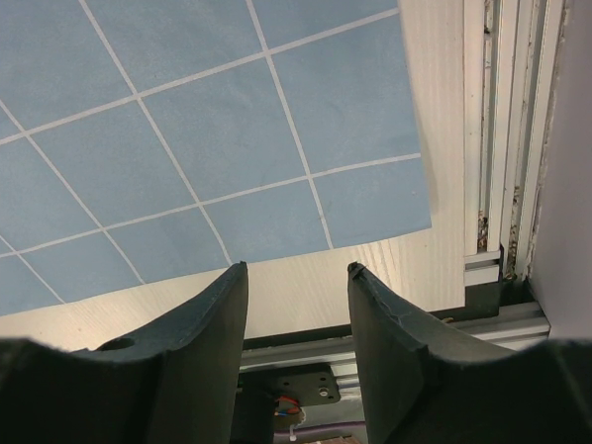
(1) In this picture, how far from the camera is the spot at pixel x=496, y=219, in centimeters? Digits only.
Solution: 30.8
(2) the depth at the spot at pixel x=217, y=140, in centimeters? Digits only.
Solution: 24.9
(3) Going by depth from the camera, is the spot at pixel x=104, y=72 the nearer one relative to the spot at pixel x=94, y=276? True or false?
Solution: True.
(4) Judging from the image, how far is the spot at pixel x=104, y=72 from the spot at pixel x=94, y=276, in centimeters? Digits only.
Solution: 18.0
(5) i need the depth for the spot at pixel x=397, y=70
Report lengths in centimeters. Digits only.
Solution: 21.9
